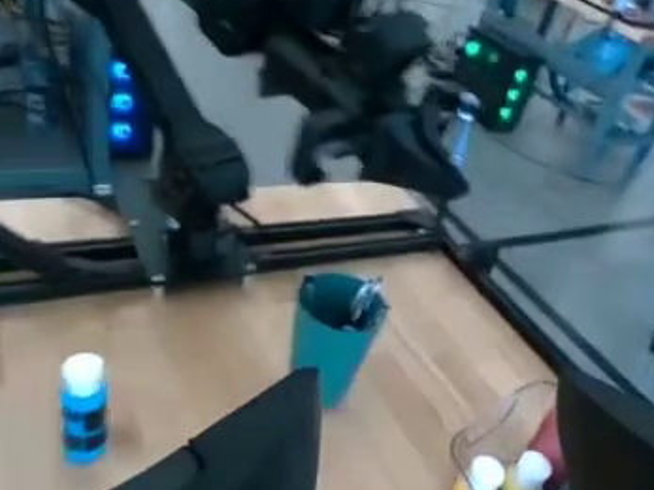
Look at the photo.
forward distance from the gripper tips along the gripper's pointing direction to the blue paint bottle at <83, 370>: 31.3 cm
L/R offset from the jaws to the blue paint bottle at <83, 370>: left by 24.1 cm
